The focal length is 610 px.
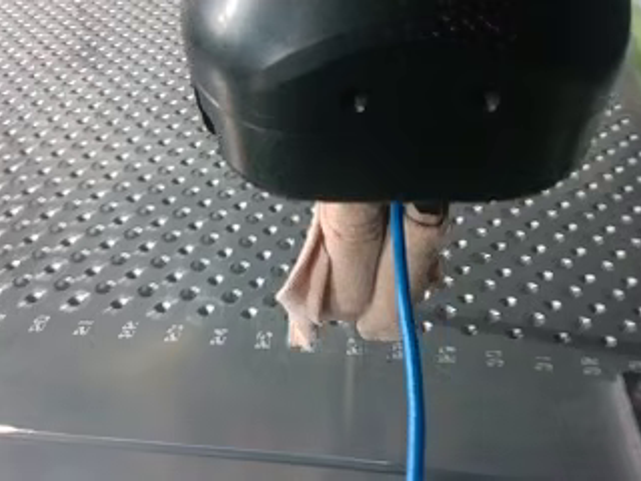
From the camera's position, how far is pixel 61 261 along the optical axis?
0.998ft

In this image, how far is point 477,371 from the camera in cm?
25.1

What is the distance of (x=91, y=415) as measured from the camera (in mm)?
235

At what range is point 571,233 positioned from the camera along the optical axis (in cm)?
32.0

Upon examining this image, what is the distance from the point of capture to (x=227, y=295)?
287mm

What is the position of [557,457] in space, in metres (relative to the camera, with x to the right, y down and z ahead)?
(0.087, 0.080, 0.220)

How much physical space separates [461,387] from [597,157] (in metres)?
0.209

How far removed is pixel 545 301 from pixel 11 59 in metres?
0.431

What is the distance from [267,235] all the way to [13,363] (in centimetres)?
13.0

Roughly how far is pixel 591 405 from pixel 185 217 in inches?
8.59

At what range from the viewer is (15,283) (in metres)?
0.294

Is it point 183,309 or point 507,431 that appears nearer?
point 507,431

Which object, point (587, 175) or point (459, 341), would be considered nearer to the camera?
point (459, 341)

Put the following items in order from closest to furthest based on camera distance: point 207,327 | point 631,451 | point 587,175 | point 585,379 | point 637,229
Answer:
point 631,451 < point 585,379 < point 207,327 < point 637,229 < point 587,175

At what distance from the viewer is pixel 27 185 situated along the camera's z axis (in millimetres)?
353

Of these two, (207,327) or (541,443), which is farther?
(207,327)

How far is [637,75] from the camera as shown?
467 mm

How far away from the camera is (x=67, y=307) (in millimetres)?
280

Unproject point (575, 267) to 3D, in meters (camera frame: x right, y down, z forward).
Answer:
(0.127, 0.013, 0.299)

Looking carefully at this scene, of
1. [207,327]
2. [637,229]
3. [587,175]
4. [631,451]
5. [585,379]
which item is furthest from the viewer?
[587,175]

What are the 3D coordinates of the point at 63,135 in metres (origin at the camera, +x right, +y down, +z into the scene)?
(-0.163, -0.067, 0.395)

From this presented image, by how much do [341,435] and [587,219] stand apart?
0.193 meters

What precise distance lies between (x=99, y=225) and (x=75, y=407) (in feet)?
0.381
